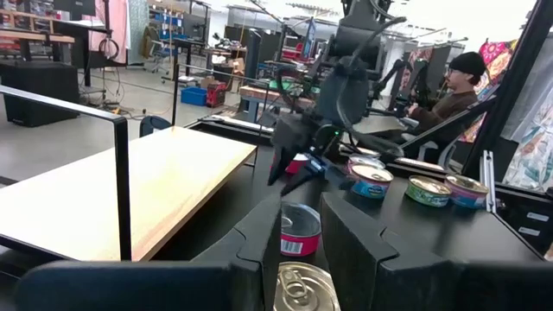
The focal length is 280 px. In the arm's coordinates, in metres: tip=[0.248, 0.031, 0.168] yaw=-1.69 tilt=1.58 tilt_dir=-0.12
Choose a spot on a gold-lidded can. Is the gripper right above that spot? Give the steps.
Gold-lidded can: at (304, 289)
Where the gripper would land: below the picture
Offset right in the picture ≈ 0.039 m
Offset up in the picture ≈ 0.117 m
Picture right, in the arm's axes = (cos(yaw), sin(yaw)) = (cos(-1.69), sin(-1.69)) = (-0.119, -0.993)
Picture up, in the arm's axes = (-sin(yaw), cos(yaw)) = (0.993, -0.119)
Move = offset right * picture right + offset up * picture up = 0.039 * (-0.119, -0.993) + 0.117 * (0.993, -0.119) = (0.112, -0.053) m
Target = tip + move = (0.248, 0.031) + (0.112, -0.053) = (0.360, -0.022) m
Distance to move = sqrt(0.112^2 + (-0.053)^2) = 0.124 m
Lined up (within 0.02 m)? 0.124 >= 0.02, so no
